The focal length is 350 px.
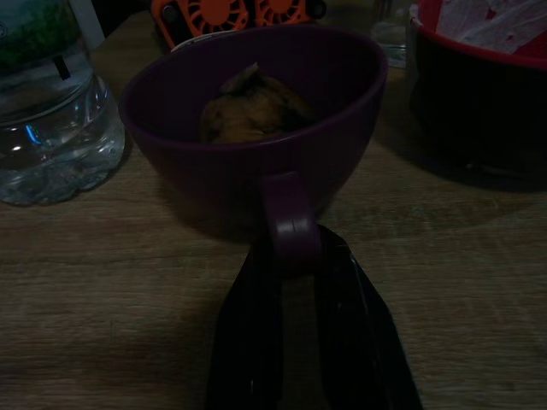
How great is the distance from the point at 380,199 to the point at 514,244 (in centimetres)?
5.5

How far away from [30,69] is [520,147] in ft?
0.657

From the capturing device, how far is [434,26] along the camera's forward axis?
18.8 cm

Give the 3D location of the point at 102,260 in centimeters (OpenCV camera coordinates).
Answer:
(-7.4, 2.4, 14.7)

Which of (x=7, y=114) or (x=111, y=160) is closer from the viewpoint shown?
(x=7, y=114)

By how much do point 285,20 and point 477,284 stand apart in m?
0.302

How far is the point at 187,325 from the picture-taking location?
122 mm

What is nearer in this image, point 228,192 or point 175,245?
point 228,192

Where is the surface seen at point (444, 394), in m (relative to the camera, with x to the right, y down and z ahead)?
(0.049, 0.055, 0.099)

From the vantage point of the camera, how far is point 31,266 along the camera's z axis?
14.8 centimetres

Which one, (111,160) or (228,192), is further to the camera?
(111,160)

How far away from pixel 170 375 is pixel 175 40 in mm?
280

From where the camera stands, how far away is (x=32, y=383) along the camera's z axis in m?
0.112

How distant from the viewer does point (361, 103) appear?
98 millimetres

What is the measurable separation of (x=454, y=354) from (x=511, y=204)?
0.082 metres

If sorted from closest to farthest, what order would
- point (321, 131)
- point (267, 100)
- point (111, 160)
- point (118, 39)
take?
1. point (321, 131)
2. point (267, 100)
3. point (111, 160)
4. point (118, 39)

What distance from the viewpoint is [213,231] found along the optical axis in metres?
0.154

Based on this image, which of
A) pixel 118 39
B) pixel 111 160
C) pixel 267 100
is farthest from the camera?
pixel 118 39

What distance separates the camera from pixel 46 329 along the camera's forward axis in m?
0.125

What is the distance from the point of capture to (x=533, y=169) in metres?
0.145

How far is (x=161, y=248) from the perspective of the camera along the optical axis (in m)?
0.149

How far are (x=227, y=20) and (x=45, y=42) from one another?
19.6 cm

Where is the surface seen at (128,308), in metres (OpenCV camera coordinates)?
(-0.055, 0.039, 0.129)
